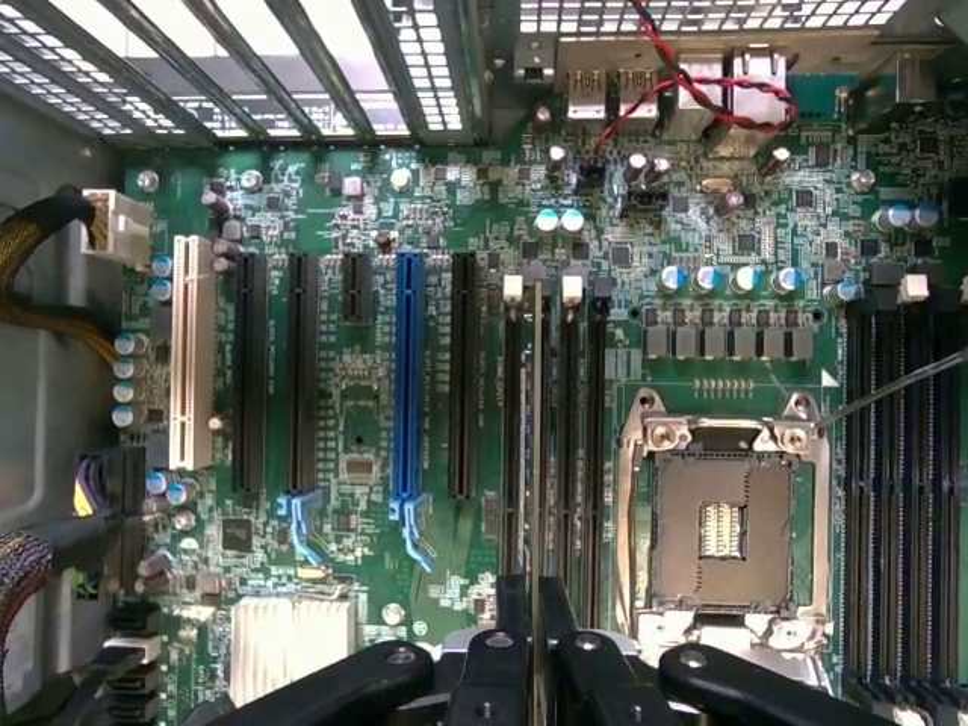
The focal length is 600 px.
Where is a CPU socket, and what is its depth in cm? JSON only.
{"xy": [725, 522], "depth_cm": 21.8}
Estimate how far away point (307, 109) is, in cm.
20.3
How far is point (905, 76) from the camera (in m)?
0.19
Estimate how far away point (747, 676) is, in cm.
8.8
